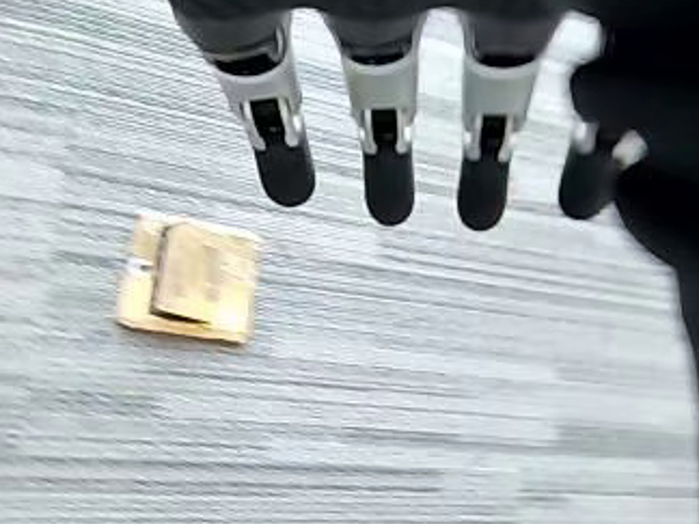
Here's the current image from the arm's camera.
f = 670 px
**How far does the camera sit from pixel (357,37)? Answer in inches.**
The depth is 4.4 inches.

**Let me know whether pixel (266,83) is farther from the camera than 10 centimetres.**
Yes.

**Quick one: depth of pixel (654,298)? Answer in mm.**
Around 743 millimetres.

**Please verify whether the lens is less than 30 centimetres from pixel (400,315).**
No.

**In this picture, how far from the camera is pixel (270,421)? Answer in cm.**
60.0 centimetres or so.

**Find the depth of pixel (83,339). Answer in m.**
Somewhere near 0.579 metres.

